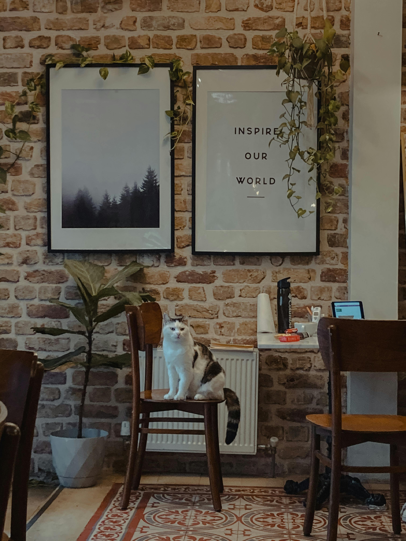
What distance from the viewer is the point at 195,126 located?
135 inches

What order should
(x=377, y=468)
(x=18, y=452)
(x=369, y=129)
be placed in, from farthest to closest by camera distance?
(x=369, y=129) → (x=377, y=468) → (x=18, y=452)

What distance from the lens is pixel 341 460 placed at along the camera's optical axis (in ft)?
10.4

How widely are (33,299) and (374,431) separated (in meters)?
2.25

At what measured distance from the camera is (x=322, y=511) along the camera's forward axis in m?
2.83

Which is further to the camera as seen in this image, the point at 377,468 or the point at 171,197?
the point at 171,197

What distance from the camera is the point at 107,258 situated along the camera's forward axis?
3.53 metres

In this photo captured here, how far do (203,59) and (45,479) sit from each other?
107 inches

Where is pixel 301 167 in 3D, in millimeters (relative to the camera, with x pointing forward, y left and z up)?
(3418, -608, 632)

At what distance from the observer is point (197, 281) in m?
3.49

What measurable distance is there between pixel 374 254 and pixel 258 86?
48.8 inches

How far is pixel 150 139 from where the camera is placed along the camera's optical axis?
3469 mm

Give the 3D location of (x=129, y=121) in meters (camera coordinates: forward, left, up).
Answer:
(3.48, 0.46, 0.93)

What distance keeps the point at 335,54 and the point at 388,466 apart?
2.39 meters

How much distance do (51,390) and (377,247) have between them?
2193 millimetres

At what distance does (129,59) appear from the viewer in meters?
3.43

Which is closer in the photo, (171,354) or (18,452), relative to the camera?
(18,452)

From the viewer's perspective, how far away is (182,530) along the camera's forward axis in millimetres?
2529

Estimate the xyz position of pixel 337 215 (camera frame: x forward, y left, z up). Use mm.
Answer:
(3441, -832, 344)

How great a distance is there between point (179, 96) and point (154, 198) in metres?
0.65

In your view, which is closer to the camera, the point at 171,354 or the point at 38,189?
the point at 171,354

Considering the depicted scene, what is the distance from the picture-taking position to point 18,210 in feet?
11.6

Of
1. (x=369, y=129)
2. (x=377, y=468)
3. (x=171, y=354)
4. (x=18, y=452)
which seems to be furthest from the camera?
(x=369, y=129)
